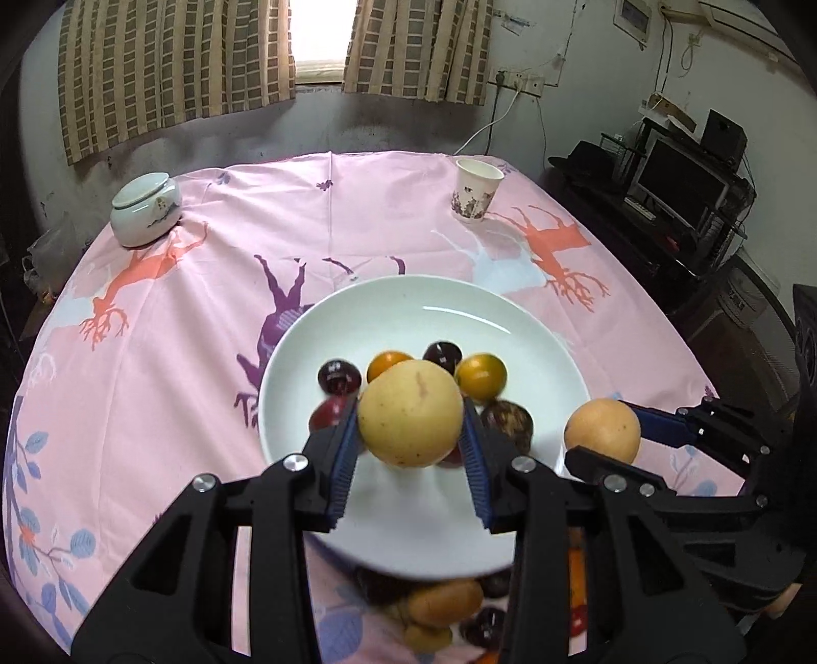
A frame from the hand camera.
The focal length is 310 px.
A rope from the camera is just long enough to reach the tan round fruit at <605, 427>. Would it reach the paper cup too?
A) no B) yes
Answer: A)
Suppose the tan round fruit at <605, 427> slid a tiny bit right within the picture. Would its on-screen distance from the pale yellow round fruit at <409, 411> grow?
A) yes B) no
Answer: A)
Leaving out the nearer of the pale yellow round fruit at <409, 411> and the paper cup to the camera, is the paper cup the one left?
A) yes B) no
Answer: A)
After trading the spots of the tan round fruit at <605, 427> and the pale yellow round fruit at <409, 411>, which way would the tan round fruit at <605, 427> have moved in the picture, left or right?
A) left B) right
Answer: A)
